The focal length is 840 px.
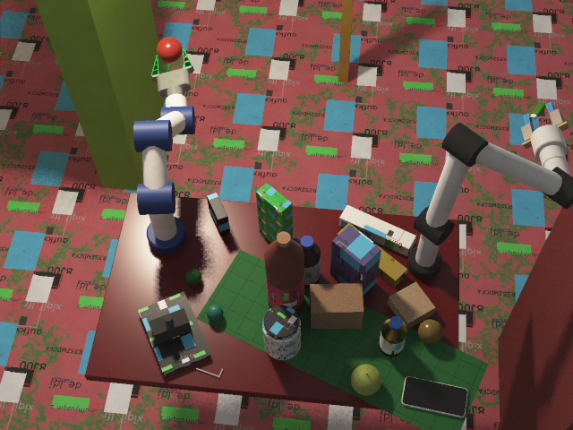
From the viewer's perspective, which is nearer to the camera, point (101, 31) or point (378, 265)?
point (378, 265)

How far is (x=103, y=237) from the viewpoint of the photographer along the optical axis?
118.04 inches

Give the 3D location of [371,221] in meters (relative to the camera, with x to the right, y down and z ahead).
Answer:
(0.212, 0.017, 2.117)

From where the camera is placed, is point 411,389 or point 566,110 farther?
point 566,110

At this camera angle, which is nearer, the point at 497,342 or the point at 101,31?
the point at 101,31

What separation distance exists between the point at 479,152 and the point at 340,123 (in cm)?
157.0

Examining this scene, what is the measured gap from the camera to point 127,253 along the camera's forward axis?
212.5cm

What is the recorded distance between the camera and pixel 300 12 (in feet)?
11.692

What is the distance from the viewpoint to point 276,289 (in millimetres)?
1901

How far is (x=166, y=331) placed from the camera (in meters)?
1.941

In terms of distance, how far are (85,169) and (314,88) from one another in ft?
3.096

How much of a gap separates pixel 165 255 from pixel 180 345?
25.9 centimetres

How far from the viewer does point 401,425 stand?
262.2 cm

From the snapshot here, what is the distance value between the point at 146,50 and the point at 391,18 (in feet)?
3.668

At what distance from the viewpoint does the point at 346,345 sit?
1984 mm

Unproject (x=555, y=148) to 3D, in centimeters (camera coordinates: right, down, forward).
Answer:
(58.9, -14.6, 184.9)

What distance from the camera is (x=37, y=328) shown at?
281.8 centimetres
